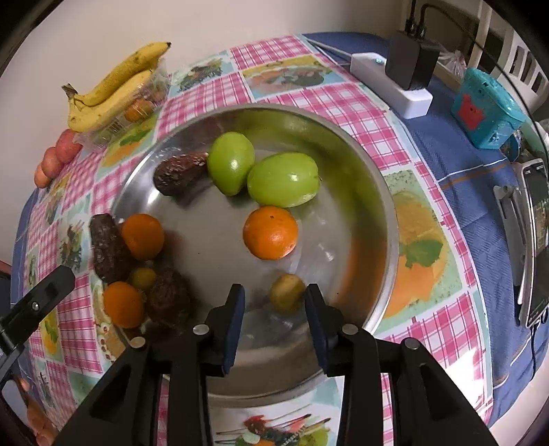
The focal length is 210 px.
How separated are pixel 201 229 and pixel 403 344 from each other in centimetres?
16.4

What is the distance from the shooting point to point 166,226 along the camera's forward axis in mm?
180

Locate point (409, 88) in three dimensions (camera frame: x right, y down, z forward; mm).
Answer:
(147, -151, 162)

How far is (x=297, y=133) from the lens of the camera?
0.553 ft

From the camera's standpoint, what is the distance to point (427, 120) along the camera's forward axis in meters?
0.181

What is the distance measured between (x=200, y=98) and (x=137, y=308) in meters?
0.262

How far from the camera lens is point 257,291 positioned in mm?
148

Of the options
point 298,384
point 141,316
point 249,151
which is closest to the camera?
point 298,384

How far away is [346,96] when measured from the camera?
0.642 feet

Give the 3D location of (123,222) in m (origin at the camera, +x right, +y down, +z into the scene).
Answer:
(-0.145, -0.003, 0.166)

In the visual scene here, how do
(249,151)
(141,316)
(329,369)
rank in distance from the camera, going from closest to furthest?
(329,369), (141,316), (249,151)

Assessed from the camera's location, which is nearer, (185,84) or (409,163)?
(409,163)

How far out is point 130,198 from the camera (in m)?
0.172

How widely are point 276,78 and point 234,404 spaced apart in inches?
12.97

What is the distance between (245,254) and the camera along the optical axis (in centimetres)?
16.0

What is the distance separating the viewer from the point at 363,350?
61 mm

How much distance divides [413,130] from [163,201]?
10.54 inches

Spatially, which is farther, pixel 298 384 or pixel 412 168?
pixel 412 168

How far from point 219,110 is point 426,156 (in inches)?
8.06

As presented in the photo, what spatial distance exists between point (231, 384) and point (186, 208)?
151mm

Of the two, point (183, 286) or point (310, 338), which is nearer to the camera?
point (310, 338)

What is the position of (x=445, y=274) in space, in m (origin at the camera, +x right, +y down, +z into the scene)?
(0.137, 0.039, 0.125)

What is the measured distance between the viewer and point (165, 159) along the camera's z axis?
0.604 ft
